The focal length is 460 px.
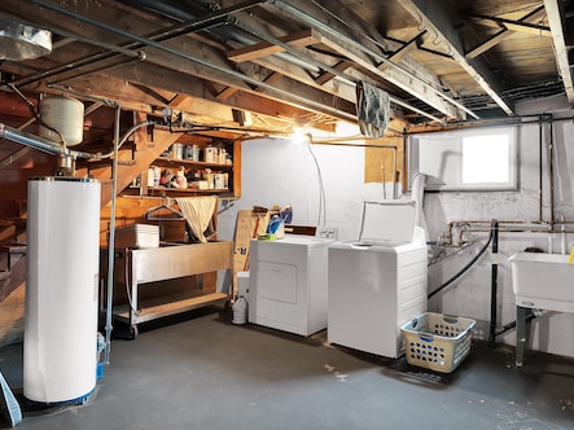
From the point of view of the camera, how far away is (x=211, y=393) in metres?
3.16

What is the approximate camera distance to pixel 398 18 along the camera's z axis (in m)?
2.47

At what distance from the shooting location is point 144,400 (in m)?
3.00

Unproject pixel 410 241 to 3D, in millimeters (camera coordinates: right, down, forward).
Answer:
(1079, 231, 4212)

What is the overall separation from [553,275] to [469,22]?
207cm

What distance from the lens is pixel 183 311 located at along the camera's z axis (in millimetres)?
4974

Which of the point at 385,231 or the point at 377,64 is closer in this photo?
the point at 377,64

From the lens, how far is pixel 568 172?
13.7 feet

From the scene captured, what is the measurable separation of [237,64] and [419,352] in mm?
2546

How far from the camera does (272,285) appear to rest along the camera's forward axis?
4.68m

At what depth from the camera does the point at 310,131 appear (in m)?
5.18

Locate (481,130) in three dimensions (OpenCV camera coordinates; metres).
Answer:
(1.84, -0.82, 4.55)

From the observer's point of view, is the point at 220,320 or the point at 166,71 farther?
the point at 220,320

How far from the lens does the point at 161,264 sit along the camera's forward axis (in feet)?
14.9

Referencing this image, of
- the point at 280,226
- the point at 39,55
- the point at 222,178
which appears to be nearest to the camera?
the point at 39,55

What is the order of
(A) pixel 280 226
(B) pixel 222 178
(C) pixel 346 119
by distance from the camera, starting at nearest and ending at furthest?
1. (C) pixel 346 119
2. (A) pixel 280 226
3. (B) pixel 222 178

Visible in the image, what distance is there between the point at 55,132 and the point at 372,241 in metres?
2.84

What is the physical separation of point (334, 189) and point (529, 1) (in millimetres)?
3199

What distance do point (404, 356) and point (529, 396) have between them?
97 cm

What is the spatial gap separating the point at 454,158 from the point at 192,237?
2.93m

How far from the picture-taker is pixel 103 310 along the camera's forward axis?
4.58m

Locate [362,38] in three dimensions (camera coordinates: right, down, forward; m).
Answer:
(0.39, -0.93, 2.43)

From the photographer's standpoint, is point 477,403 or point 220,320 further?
point 220,320
